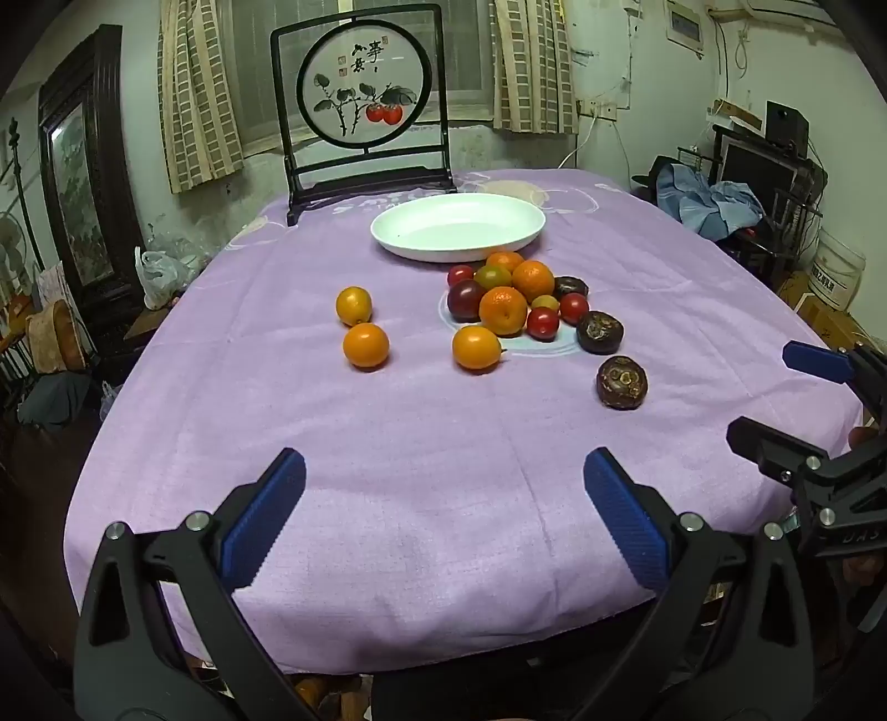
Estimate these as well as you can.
Width across the orange at (503, 306), please.
=> The width of the orange at (503, 306) is 4.3 cm.
For the purple cloth and the orange at (503, 306), which is farther from the camera?
=> Out of the purple cloth and the orange at (503, 306), the one further from the camera is the orange.
